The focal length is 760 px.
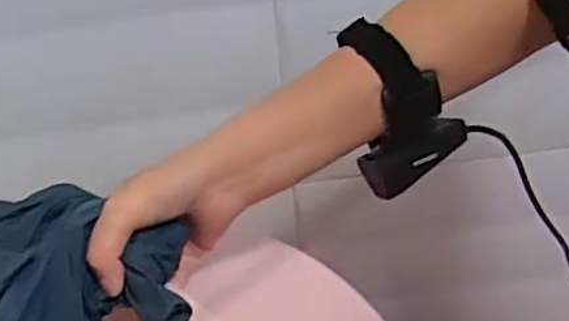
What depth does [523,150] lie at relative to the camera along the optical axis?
0.79 metres

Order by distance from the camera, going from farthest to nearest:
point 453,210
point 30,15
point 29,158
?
1. point 453,210
2. point 29,158
3. point 30,15

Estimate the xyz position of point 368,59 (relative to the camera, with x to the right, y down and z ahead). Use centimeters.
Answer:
(5.1, -6.1, 46.3)

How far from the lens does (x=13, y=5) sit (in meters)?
0.64

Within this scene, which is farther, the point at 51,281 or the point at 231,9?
the point at 231,9

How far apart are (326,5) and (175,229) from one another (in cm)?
28.7

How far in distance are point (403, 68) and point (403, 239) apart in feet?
1.43

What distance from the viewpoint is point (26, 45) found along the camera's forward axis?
2.179 feet

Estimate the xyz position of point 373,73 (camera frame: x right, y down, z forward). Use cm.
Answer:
(5.3, -5.2, 45.9)

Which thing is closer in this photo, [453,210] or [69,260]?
[69,260]

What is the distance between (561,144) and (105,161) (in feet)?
1.53

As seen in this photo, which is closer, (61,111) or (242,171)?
(242,171)

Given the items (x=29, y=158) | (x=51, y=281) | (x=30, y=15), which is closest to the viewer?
(x=51, y=281)

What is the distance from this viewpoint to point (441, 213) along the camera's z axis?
832mm

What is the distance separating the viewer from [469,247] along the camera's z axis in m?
0.88

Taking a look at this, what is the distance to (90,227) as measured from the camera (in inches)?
17.77

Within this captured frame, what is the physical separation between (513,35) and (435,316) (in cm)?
58.4

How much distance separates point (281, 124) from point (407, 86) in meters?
0.08

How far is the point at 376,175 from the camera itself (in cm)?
51.6

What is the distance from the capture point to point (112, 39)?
0.66 metres

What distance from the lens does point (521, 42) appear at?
0.47 metres

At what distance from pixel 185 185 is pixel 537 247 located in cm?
57.1

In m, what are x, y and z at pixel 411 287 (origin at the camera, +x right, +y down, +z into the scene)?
(0.156, 0.156, 0.935)
